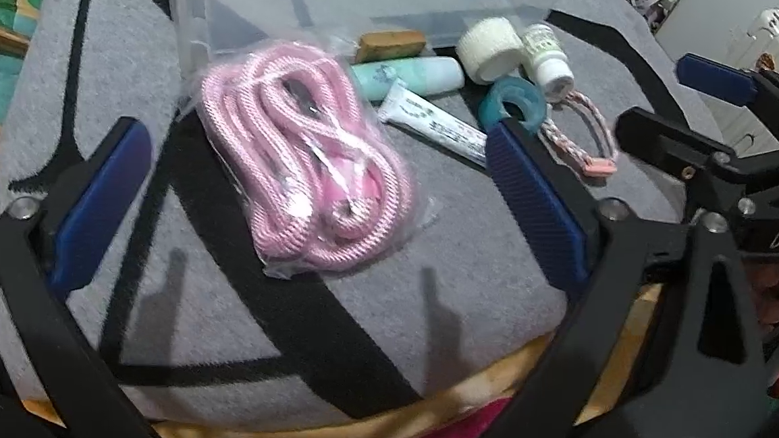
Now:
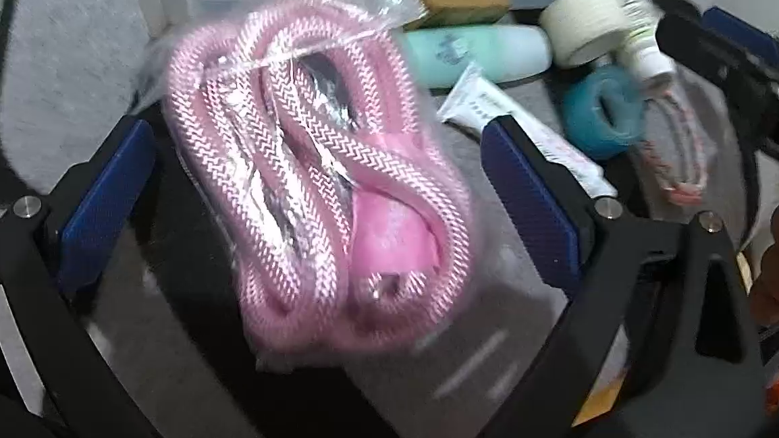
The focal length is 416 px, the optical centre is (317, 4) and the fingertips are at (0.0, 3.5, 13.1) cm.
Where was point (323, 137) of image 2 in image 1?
[299, 123]
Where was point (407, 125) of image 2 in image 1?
[353, 117]
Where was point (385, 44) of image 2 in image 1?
[336, 69]
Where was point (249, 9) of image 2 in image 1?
[248, 52]
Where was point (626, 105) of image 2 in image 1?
[531, 104]
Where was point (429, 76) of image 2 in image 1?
[369, 92]
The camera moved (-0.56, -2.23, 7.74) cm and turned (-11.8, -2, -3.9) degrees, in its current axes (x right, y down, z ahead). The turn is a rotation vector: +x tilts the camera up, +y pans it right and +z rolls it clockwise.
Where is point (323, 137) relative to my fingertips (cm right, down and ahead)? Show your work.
Same point in image 1: (299, 123)
Lens distortion: small
Corrected for the turn = (299, 123) rotated by (11.8, 2, 3.9) degrees = (309, 33)
Parallax in y = 33 − 137 = -104 px
Pixels from centre = 33 − 4 = 29 px
Depth = (focal length × move down − pixels from centre × move ahead) / parallax = (416 × (-2.23) − 29 × 7.74) / (-104) = (-927.68 − 224.46) / (-104) = -1152.14 / (-104) = 11.1 cm
Right of the camera ≈ 0.2 cm
Down from the camera ≈ 3.7 cm
Offset = (right, down, depth) − fingertips = (0.2, 3.7, 11.1) − (0.0, 3.5, 13.1) = (0.2, 0.2, -2.0) cm
Between the fingers? yes
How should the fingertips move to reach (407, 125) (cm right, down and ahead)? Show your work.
Same point in image 1: (353, 117)
Lens distortion: small
Corrected for the turn = (353, 117) rotated by (11.8, 2, 3.9) degrees = (362, 32)
Parallax in y = 32 − 125 = -93 px
Pixels from centre = 32 − 4 = 28 px
Depth = (focal length × move down − pixels from centre × move ahead) / parallax = (416 × (-2.23) − 28 × 7.74) / (-93) = (-927.68 − 216.72) / (-93) = -1144.4 / (-93) = 12.3 cm
Right of the camera ≈ 2.8 cm
Down from the camera ≈ 3.7 cm
Offset = (right, down, depth) − fingertips = (2.8, 3.7, 12.3) − (0.0, 3.5, 13.1) = (2.8, 0.2, -0.8) cm
Between the fingers? maybe
